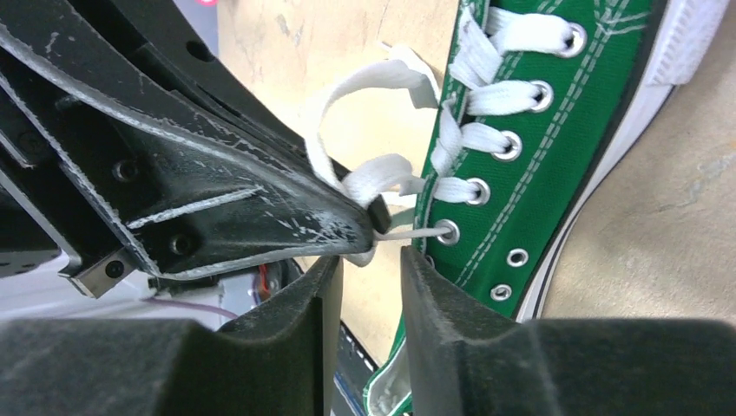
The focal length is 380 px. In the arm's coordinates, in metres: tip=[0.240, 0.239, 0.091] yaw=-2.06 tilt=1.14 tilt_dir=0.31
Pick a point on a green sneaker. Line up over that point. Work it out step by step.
Green sneaker: pixel (568, 68)
Spot straight below the gripper: (370, 252)
Offset right in the image ≈ 0.054 m
Offset up in the image ≈ 0.065 m
Image right, in the arm's axes = (cos(yaw), sin(yaw)) = (cos(-2.06), sin(-2.06)) = (-0.470, -0.883)
Image up, in the arm's axes = (-sin(yaw), cos(yaw)) = (0.883, -0.470)
Move = offset right × image right + offset up × image up = 0.054 × (-0.470, -0.883) + 0.065 × (0.883, -0.470) = (0.032, -0.078) m
New position = tip + move = (0.240, 0.239) + (0.032, -0.078) = (0.272, 0.161) m
Length of the move = √(0.032² + (-0.078)²) = 0.084 m
Lined up to begin with (within 0.02 m)? 0.084 ≥ 0.02, so no
